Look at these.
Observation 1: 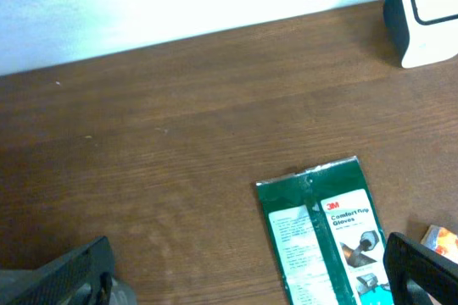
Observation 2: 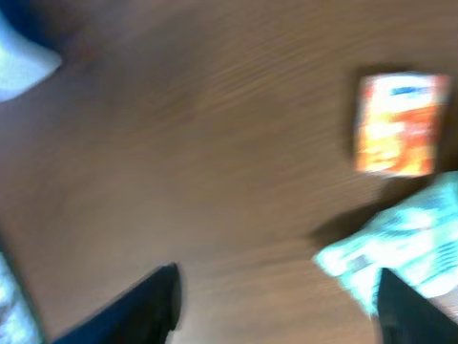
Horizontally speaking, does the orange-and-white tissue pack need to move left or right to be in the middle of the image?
left
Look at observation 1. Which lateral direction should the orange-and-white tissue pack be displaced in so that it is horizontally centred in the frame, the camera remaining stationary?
left
